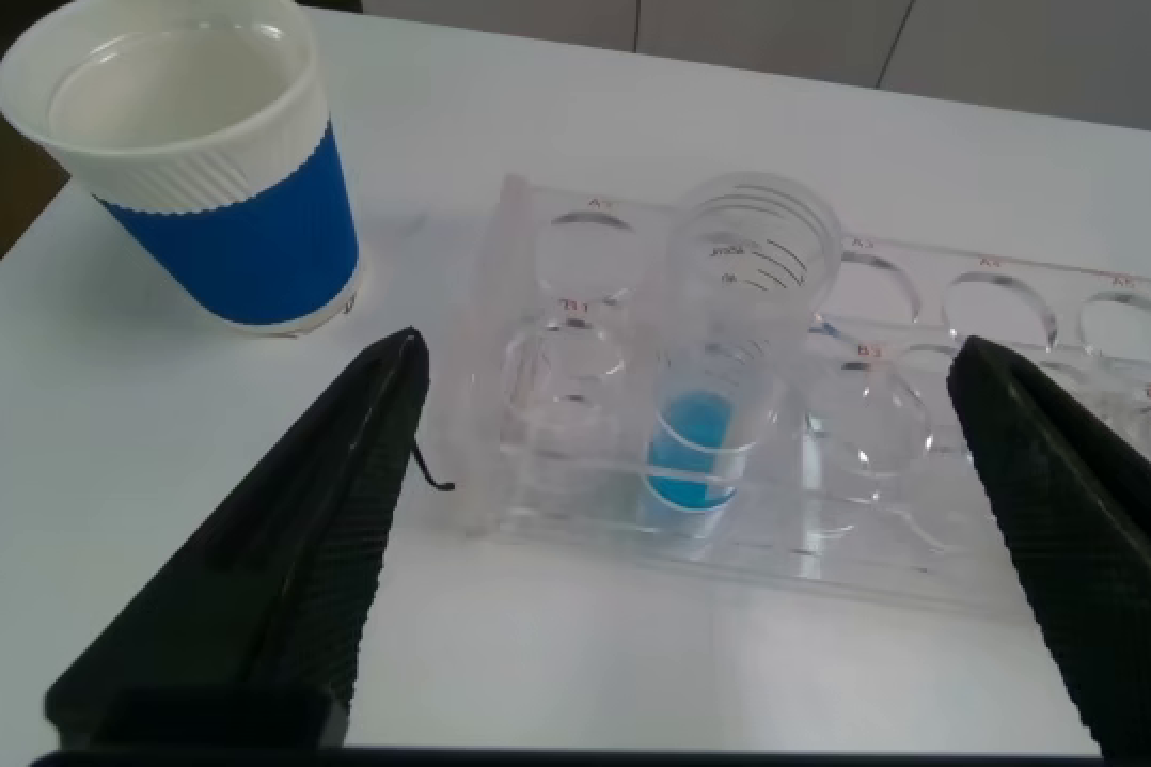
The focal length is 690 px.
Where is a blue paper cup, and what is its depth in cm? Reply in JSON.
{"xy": [197, 157], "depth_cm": 16.8}
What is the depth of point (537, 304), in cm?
18.2
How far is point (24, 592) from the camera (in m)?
0.19
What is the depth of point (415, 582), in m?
0.20
